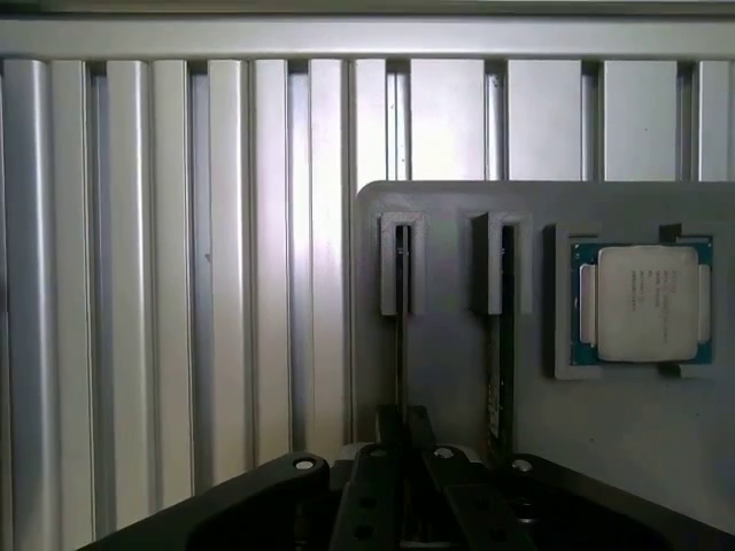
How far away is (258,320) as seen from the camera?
0.182m

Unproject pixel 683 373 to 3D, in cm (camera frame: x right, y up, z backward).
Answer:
(11.8, -3.5, -16.6)

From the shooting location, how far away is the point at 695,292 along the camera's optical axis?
163 millimetres

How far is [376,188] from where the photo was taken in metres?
0.175

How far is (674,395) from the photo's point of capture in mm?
177

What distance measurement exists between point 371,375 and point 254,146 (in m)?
0.103

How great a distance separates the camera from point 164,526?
0.253ft

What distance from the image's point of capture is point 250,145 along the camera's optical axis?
182mm

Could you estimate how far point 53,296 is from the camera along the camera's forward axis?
7.07 inches

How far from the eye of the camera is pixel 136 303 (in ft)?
0.591

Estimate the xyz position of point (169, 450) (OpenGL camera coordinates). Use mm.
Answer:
(-80, -69, -181)

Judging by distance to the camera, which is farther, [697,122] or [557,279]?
[697,122]

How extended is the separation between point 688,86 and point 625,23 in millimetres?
38

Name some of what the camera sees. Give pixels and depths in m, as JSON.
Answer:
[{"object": "silver processor chip", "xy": [643, 302], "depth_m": 0.162}, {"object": "ribbed metal table", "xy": [173, 287], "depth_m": 0.181}, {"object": "grey holder plate", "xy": [447, 367], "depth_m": 0.175}, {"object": "ram stick", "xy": [401, 333], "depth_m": 0.162}]

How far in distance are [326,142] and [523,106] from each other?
0.265ft

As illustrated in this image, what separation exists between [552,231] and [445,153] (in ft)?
0.171
